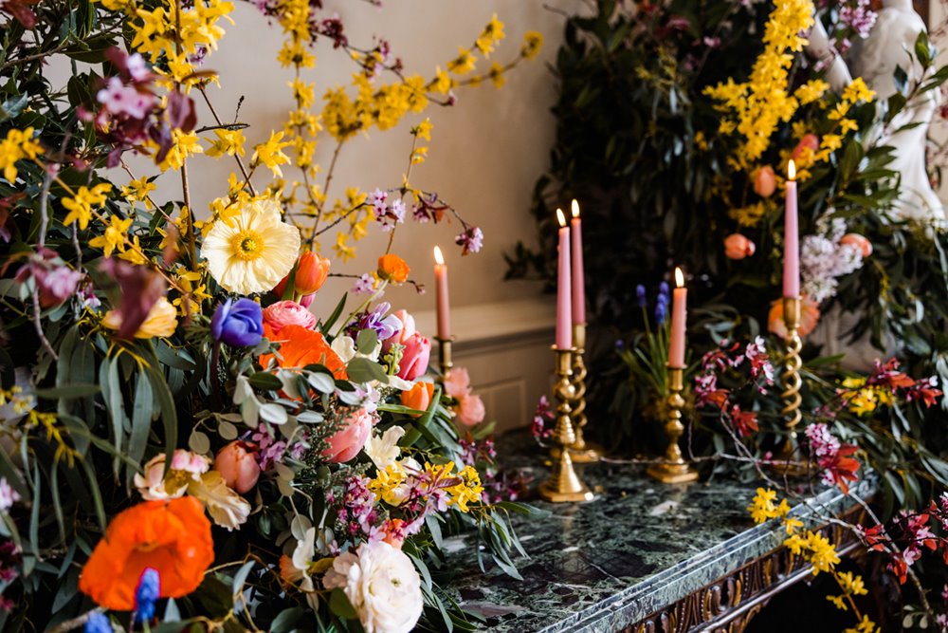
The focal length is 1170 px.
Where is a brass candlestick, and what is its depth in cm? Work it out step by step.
Pixel: (564, 439)
Edge pixels: (562, 350), (564, 500)
Size in pixels = sqrt((564 - 562)^2 + (500 - 350)^2) = 150 px
Real size: about 20.9 cm
Depth = focal length * real size / size in pixels = 1170 * 20.9 / 150 = 163.0 cm
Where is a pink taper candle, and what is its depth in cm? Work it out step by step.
Pixel: (563, 288)
Edge pixels: (561, 209), (564, 348)
Size in pixels = sqrt((564 - 561)^2 + (348 - 209)^2) = 139 px
Real size: about 18.8 cm
Depth = focal length * real size / size in pixels = 1170 * 18.8 / 139 = 158.2 cm
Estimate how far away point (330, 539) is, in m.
1.177
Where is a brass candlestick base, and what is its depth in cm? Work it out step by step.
Pixel: (792, 375)
Edge pixels: (790, 458), (793, 297)
Size in pixels = sqrt((793 - 790)^2 + (458 - 297)^2) = 161 px
Real size: about 23.0 cm
Depth = focal length * real size / size in pixels = 1170 * 23.0 / 161 = 167.1 cm
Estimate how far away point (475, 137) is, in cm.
199.0
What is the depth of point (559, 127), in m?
2.067
